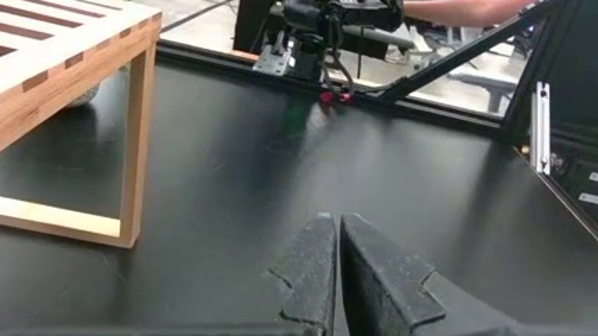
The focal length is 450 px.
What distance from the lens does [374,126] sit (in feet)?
2.25

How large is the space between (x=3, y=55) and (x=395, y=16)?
742mm

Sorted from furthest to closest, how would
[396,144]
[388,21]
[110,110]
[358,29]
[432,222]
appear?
[358,29] → [388,21] → [396,144] → [110,110] → [432,222]

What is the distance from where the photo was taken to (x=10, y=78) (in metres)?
0.13

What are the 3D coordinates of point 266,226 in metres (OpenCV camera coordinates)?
(-0.028, 0.051, 0.399)

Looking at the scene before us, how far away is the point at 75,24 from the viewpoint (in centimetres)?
20.5

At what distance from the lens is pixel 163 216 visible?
0.38 m

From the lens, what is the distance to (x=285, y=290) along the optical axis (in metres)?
0.07

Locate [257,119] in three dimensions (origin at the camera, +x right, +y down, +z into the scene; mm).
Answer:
(-56, -66, 606)

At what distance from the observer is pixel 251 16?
3.775ft

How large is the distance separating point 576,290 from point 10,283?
1.498 ft

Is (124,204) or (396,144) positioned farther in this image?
(396,144)

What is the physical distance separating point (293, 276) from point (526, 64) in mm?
798

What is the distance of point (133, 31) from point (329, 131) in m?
0.42

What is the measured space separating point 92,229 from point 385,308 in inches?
12.13

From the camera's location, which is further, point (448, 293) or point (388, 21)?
point (388, 21)

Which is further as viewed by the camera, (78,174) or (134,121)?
(78,174)

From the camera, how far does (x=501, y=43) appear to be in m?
0.73

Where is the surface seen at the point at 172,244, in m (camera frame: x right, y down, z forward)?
(-0.098, 0.059, 0.351)

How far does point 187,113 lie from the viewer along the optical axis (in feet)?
1.87

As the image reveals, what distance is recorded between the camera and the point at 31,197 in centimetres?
36.4

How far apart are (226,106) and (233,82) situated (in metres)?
0.10

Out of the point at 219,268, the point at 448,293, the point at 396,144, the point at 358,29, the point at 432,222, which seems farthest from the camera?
the point at 358,29
